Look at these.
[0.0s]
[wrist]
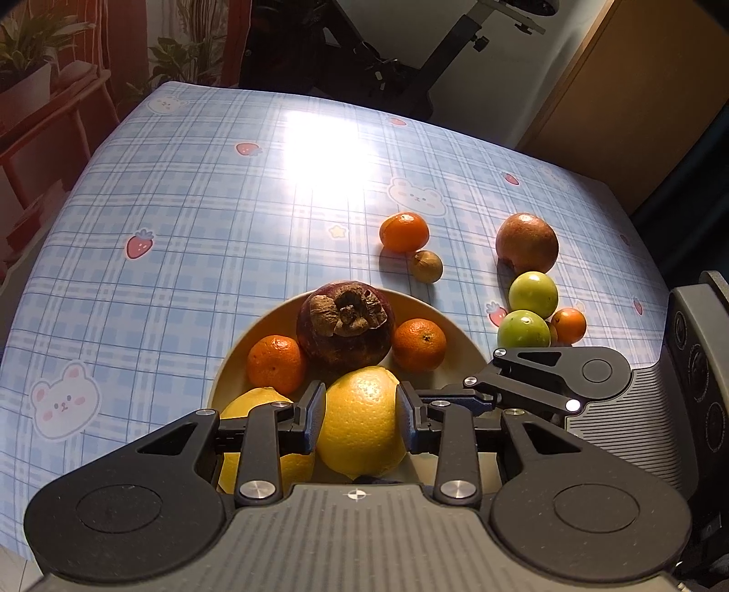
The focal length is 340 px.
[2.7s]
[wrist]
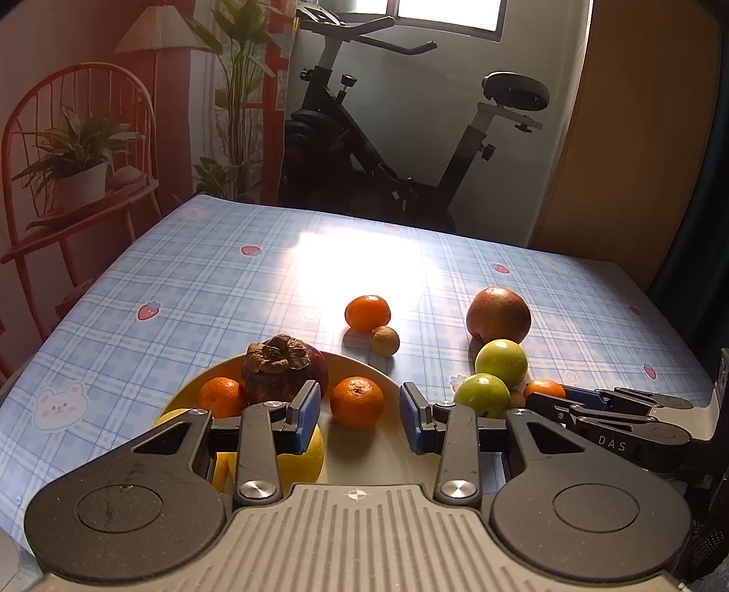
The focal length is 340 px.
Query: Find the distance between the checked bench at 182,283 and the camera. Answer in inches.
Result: Depth: 13.8 inches.
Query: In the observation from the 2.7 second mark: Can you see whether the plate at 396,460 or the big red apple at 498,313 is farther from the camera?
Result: the big red apple
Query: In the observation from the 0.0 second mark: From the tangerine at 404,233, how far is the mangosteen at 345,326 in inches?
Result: Estimated: 4.9 inches.
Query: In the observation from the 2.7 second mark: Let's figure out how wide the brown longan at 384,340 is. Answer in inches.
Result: About 1.0 inches.
